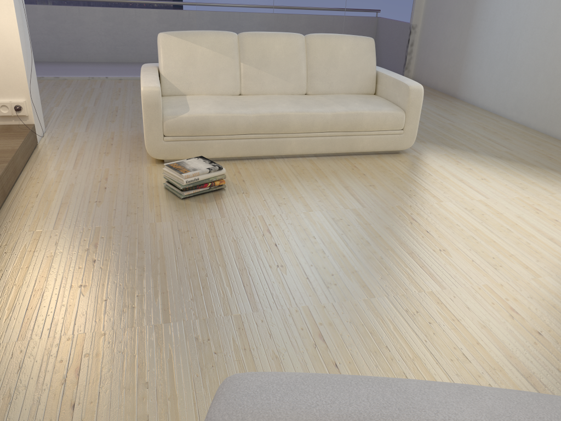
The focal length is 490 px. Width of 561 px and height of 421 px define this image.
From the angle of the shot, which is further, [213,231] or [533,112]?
[533,112]

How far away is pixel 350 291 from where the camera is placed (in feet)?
7.26

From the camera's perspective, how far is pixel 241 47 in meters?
3.98

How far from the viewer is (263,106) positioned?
3712mm

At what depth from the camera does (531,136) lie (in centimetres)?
473

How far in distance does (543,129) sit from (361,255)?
3.39 meters

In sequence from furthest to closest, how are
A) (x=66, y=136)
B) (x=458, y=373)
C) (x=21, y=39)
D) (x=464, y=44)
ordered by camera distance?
(x=464, y=44) → (x=66, y=136) → (x=21, y=39) → (x=458, y=373)

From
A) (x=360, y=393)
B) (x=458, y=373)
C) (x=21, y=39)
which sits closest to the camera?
(x=360, y=393)

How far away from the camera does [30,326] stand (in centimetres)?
189

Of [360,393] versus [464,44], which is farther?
[464,44]

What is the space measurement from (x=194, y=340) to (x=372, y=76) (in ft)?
10.3

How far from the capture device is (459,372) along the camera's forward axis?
1781 millimetres

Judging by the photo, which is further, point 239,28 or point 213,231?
point 239,28

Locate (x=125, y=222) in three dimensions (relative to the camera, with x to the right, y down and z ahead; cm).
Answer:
(-86, 7, 271)

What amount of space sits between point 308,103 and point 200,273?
2040mm

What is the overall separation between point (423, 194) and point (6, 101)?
3097 millimetres

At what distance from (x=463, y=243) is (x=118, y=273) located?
182 cm

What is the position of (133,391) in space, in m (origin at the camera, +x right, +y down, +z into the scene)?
(-0.49, 0.60, 1.63)

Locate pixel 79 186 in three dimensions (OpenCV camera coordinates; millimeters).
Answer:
(-1288, -153, 3116)

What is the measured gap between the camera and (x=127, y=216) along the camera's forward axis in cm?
278

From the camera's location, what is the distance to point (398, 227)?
9.25 feet

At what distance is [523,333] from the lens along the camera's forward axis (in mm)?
2004

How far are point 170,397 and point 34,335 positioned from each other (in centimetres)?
64
